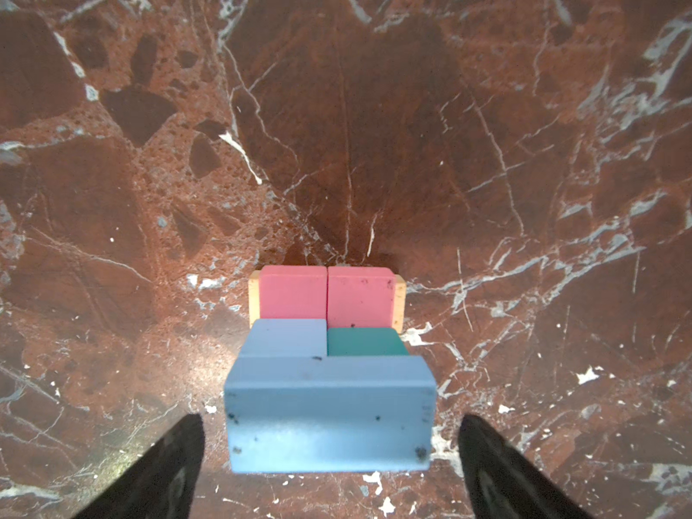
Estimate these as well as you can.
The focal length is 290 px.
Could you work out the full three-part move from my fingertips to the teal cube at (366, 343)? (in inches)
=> 0.6 inches right; 0.4 inches up; 1.0 inches forward
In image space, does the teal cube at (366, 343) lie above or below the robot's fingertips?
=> above
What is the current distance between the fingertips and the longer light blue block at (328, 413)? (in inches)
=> 0.6 inches
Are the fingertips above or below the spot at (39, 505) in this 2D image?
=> above
